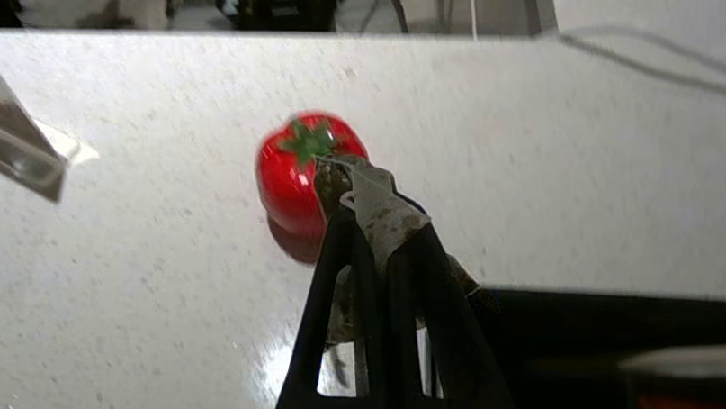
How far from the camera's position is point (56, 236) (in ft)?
1.327

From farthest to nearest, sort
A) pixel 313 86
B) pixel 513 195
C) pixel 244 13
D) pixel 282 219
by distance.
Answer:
1. pixel 244 13
2. pixel 313 86
3. pixel 513 195
4. pixel 282 219

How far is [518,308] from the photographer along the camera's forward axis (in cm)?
28.0

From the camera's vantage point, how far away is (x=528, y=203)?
1.363ft

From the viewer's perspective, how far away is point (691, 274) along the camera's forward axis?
15.34 inches

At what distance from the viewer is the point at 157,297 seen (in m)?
0.380

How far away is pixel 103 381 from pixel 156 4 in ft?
5.431

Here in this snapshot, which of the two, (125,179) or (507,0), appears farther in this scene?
(507,0)

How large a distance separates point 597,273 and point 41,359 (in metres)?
0.368

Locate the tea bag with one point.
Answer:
[382,203]

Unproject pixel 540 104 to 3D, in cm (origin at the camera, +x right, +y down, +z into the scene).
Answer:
(13.6, -7.7, 46.2)

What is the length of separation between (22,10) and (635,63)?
1889mm

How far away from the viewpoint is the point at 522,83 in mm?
474

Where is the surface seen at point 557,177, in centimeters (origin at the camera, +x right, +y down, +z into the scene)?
(13.9, -1.9, 42.7)

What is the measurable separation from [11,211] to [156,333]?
0.157 m

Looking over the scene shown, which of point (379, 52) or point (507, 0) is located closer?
point (379, 52)

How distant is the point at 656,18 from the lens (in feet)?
1.669

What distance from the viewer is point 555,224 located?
0.407 meters
